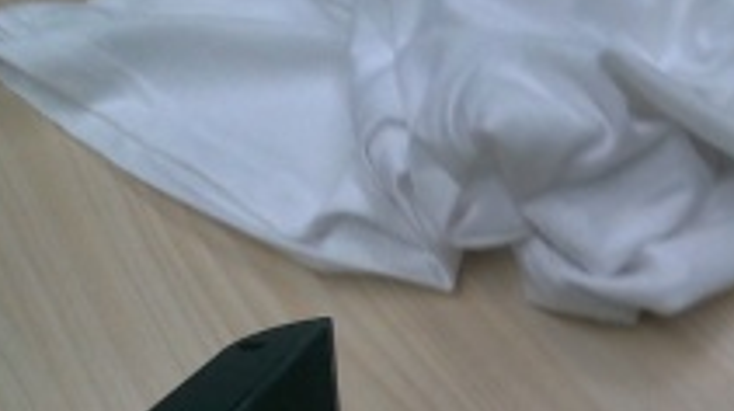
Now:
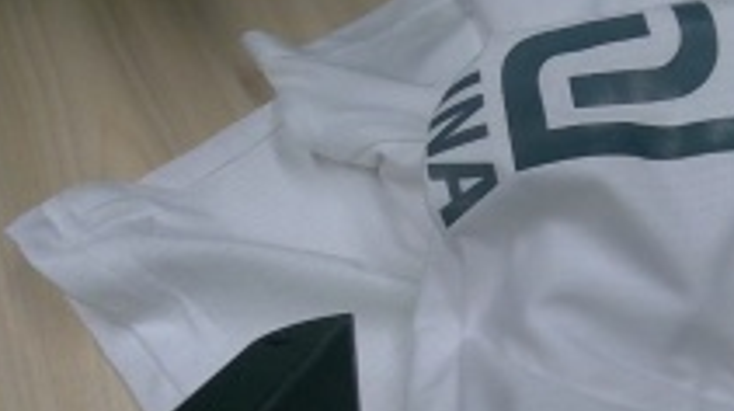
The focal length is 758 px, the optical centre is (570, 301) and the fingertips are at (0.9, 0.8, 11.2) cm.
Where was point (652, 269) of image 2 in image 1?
out of view
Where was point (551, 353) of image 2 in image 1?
[471, 23]
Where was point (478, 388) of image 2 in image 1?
[412, 59]
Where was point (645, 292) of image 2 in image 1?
out of view
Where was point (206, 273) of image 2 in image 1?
[153, 48]
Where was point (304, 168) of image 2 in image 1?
out of view
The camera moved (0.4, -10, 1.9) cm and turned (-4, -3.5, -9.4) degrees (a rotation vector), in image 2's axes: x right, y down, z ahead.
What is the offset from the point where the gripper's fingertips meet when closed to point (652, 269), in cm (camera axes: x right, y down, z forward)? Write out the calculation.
Same point in image 1: out of view, so can't triangulate
Estimated depth ≈ 17.5 cm
Right of the camera = (x − centre x) × depth / focal length = (652 − 570) × 17.5 / 758 = 1.9 cm
Down from the camera = (y − centre y) × depth / focal length = (269 − 301) × 17.5 / 758 = -0.7 cm
From the fingertips = (right, down, depth) − fingertips = (1.9, -0.7, 17.5) − (0.9, 0.8, 11.2) = (1.0, -1.5, 6.3) cm
Between the fingers? no
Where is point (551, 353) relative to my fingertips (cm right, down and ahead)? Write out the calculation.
Same point in image 1: (471, 23)
Lens distortion: small
Corrected for the turn = (471, 23) rotated by (4, 3.5, 9.4) degrees = (568, -46)
Shift in y = -46 − 353 = -399 px
Pixels from centre = -46 − 301 = -347 px
Depth = (focal length × move down − pixels from centre × move ahead) / shift = (758 × (-10) − (-347) × 1.9) / (-399) = (-7580 − (-659.3)) / (-399) = -6920.7 / (-399) = 17.3 cm
Right of the camera = (x − centre x) × depth / focal length = (551 − 570) × 17.3 / 758 = -0.4 cm
Down from the camera = (y − centre y) × depth / focal length = (353 − 301) × 17.3 / 758 = 1.2 cm
From the fingertips = (right, down, depth) − fingertips = (-0.4, 1.2, 17.3) − (0.9, 0.8, 11.2) = (-1.3, 0.4, 6.1) cm
Between the fingers? no
